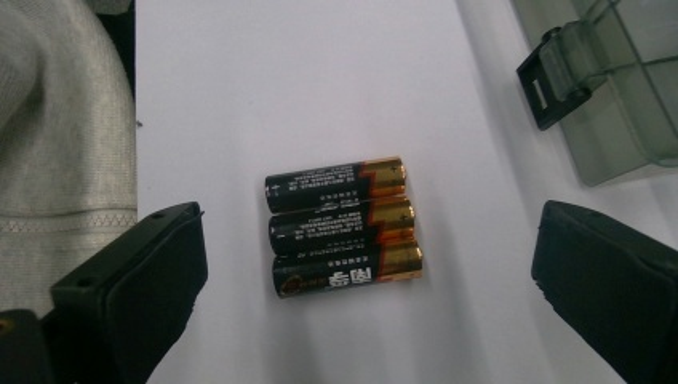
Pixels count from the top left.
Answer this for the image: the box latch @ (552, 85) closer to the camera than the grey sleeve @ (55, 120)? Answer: Yes.
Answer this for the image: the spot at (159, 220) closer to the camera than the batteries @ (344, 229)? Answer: Yes.
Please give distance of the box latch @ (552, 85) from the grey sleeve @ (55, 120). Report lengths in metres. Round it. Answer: The distance is about 0.24 m.
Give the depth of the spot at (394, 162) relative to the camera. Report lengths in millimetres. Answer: Approximately 122 mm.
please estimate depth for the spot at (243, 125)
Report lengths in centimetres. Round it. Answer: It's 14 cm away.
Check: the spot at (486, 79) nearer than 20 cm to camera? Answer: Yes.
